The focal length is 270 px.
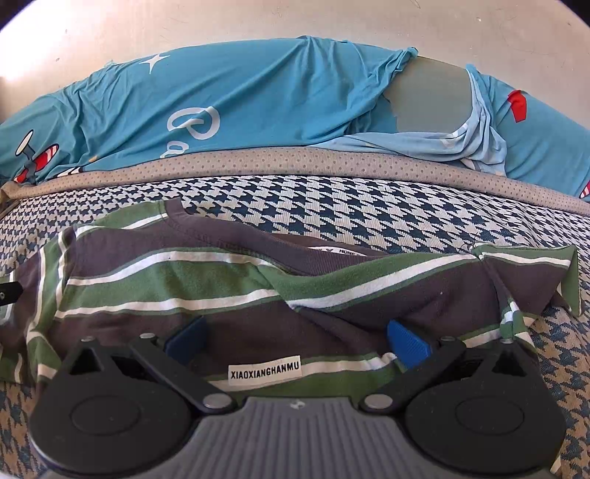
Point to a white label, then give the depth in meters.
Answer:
(264, 374), 0.123 meters

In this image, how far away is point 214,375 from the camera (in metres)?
0.121

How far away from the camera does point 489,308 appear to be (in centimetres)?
12.4

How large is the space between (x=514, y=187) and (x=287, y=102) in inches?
12.57

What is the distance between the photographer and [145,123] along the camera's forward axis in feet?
0.960

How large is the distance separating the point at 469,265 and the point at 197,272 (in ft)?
0.529

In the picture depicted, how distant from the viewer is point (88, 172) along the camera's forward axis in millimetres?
292

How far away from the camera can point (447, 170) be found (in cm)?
27.9

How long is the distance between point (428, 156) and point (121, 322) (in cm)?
34.0

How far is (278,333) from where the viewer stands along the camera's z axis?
139mm

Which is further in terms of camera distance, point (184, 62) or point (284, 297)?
point (184, 62)

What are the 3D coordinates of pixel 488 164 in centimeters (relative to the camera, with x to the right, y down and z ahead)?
(25.8, -12.5, 28.9)

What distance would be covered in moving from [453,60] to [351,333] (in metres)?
0.447

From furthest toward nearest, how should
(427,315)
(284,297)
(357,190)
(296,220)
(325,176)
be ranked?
(325,176)
(357,190)
(296,220)
(284,297)
(427,315)

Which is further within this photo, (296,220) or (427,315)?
(296,220)

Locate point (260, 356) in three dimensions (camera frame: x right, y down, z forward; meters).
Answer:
(-0.018, 0.050, 0.130)

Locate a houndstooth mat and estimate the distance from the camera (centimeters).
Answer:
(369, 210), 23.0 centimeters

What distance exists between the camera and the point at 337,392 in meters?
0.114

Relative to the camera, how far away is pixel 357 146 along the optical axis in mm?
290
